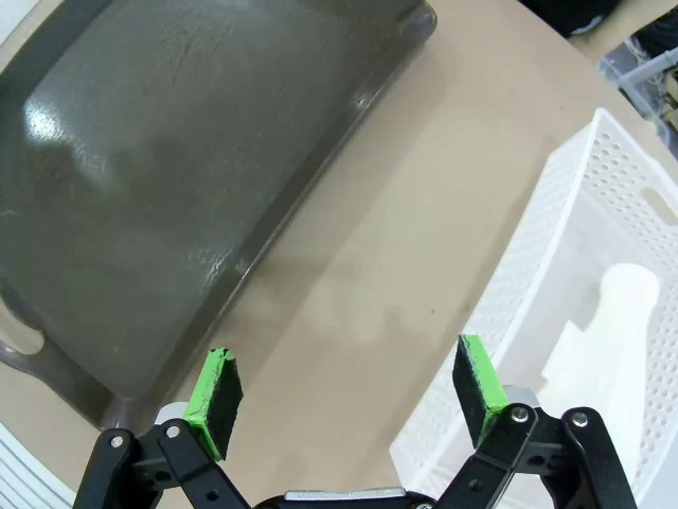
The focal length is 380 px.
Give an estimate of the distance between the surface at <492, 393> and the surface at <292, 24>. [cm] Just about 30.5 centimetres.
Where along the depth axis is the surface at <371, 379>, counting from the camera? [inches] Its depth is about 10.3 inches.
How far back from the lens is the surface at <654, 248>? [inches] Estimated at 11.1 inches.
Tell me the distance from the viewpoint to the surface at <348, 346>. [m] The depth is 0.261 metres.
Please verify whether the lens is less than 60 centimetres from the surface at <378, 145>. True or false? true
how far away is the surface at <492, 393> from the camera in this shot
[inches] Somewhere near 3.9 inches.
